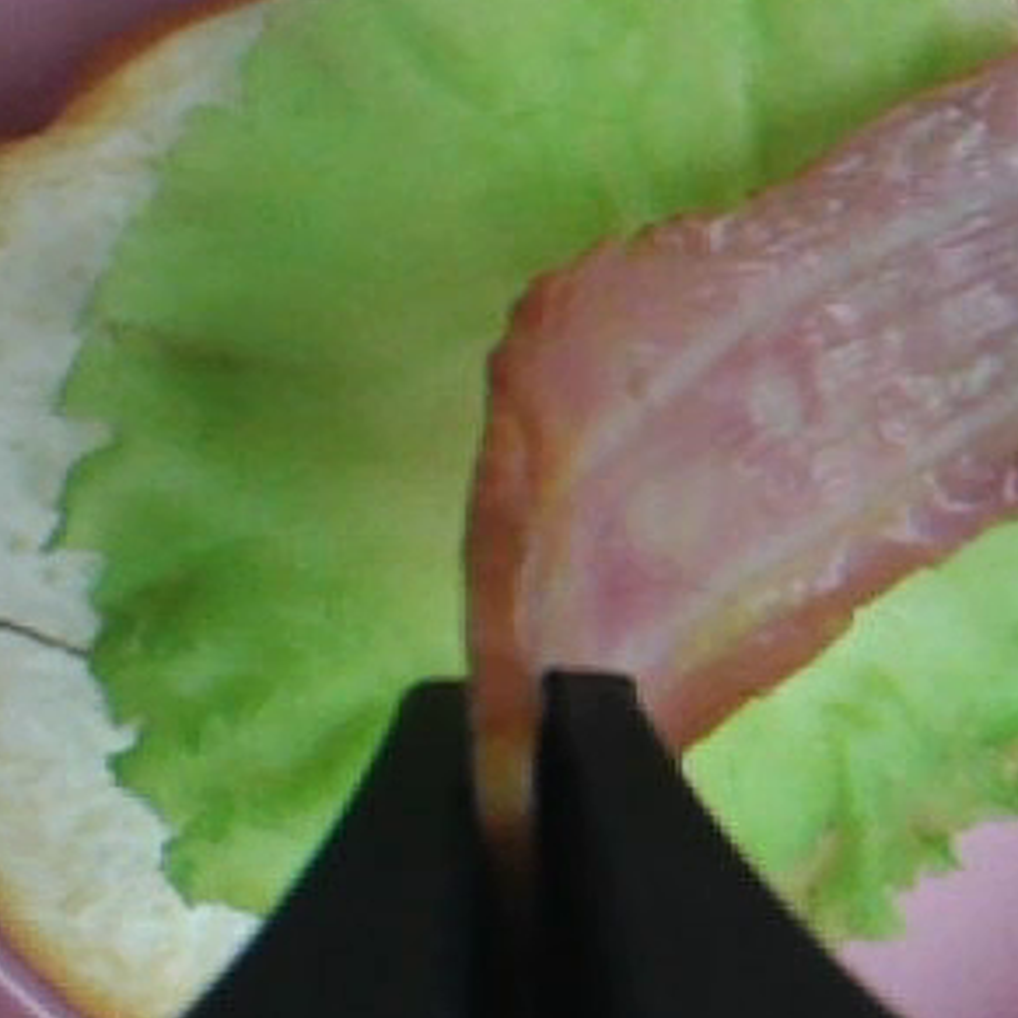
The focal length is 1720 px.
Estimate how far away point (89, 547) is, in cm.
15.4
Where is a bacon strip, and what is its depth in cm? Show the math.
Position in the image: (774, 404)
Edges: (748, 205), (927, 561)
Apparent size = √((927 - 748)² + (561 - 205)²) = 398 px
Actual size ≈ 3.6 cm
Distance = focal length × actual size / apparent size = 1720 × 3.6 / 398 = 15.6 cm
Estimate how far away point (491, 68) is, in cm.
16.2
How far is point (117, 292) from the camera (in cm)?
15.3
